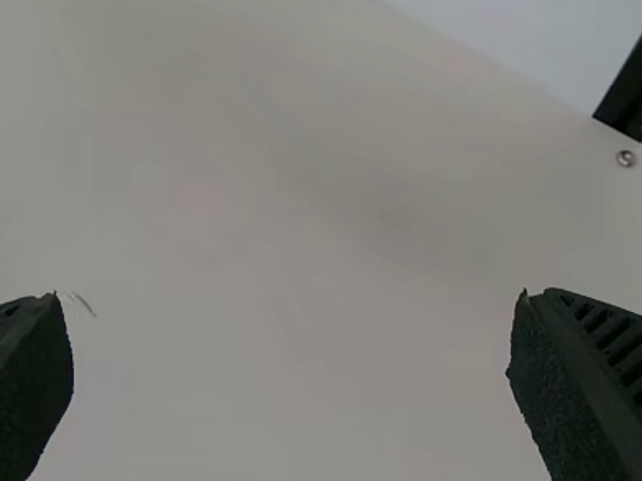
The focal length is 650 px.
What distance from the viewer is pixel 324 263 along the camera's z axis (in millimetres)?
426

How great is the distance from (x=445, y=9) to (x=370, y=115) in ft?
0.325

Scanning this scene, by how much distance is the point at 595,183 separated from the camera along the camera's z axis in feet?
1.470

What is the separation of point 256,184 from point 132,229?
0.293 ft

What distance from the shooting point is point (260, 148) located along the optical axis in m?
0.463

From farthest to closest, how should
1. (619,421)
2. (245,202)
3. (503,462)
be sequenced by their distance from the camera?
(245,202) → (503,462) → (619,421)

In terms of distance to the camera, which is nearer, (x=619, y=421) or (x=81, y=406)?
(x=619, y=421)

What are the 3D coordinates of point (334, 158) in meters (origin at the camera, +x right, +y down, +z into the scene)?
(0.010, -0.058, 0.459)

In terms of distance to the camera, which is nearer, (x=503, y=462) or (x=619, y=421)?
(x=619, y=421)

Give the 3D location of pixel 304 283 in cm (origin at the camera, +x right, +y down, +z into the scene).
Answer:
(-1.0, 2.8, 42.1)

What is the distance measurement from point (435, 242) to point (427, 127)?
91mm

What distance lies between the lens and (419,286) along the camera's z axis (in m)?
0.419

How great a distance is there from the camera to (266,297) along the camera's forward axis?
417 millimetres

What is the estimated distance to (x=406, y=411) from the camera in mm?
386

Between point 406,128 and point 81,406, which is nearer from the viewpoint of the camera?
point 81,406

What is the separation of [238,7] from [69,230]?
220mm

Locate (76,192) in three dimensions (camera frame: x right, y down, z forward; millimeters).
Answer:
(-168, -33, 450)

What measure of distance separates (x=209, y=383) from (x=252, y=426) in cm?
3.7

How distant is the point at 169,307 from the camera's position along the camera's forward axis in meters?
0.415

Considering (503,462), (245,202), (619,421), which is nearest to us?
(619,421)

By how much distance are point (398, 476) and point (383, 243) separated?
0.488ft

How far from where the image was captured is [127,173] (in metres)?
0.456

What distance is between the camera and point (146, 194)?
17.66 inches
